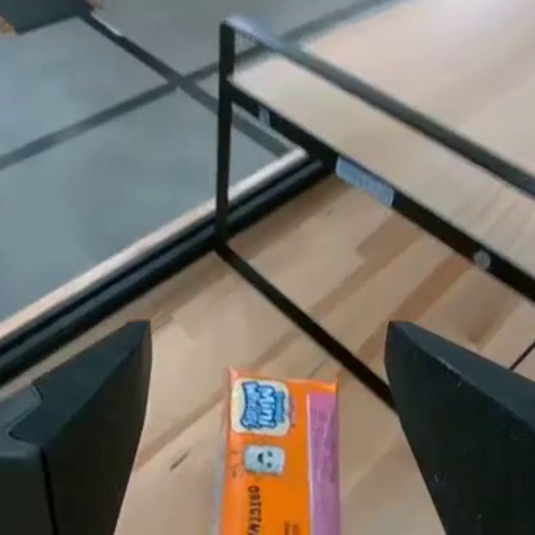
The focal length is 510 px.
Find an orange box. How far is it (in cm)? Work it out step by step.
Position in the image: (280, 496)
Edges: (223, 452), (336, 452)
Span in the image = 336 - 223 = 113 px
True span ~ 3.8 cm
Distance from the camera = focal length * true span / span in the image = 510 * 3.8 / 113 = 17.2 cm
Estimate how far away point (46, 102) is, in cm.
199.1
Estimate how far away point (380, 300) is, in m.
0.369
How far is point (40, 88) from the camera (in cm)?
204.8
